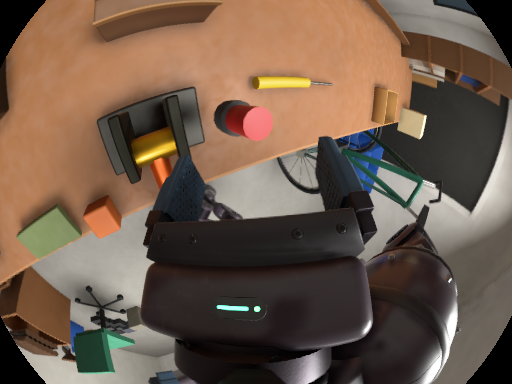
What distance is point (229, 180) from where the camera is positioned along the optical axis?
1491mm

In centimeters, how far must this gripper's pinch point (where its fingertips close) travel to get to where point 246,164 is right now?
32.8

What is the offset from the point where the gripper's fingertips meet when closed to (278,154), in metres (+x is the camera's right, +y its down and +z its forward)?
(0.068, -0.089, 0.367)

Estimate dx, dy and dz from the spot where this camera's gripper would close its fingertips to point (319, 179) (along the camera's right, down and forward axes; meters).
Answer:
(0.048, 0.013, -0.009)

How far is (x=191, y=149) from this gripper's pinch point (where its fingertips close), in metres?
0.27

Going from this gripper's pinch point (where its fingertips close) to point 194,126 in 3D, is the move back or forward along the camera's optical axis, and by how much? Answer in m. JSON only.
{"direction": "forward", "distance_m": 0.174}

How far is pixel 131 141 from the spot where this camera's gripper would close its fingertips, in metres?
0.20

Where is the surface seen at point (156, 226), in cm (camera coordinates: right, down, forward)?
(-5.0, 1.7, 7.5)

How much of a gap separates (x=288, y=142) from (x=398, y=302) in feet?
1.60

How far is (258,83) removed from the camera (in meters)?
0.33

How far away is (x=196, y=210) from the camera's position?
0.415 feet

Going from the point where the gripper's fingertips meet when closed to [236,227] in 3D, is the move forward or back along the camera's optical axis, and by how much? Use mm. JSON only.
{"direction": "back", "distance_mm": 61}

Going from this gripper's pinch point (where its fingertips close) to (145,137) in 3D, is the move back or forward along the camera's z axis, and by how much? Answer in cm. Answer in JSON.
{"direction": "forward", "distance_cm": 7.7}

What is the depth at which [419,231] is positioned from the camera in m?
0.19

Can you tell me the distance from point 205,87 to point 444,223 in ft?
10.48

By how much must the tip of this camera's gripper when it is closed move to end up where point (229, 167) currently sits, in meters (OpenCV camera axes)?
(-0.066, -0.040, 0.298)

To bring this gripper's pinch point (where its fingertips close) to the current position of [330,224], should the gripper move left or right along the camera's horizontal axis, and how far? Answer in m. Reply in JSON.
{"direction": "right", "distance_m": 0.030}

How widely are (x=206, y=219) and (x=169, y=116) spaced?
738 mm

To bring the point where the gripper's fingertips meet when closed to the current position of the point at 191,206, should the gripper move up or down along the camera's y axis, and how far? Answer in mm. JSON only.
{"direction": "down", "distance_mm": 33}

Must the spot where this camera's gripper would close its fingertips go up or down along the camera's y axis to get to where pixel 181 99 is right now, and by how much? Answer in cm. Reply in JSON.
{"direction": "up", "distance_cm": 14.8}
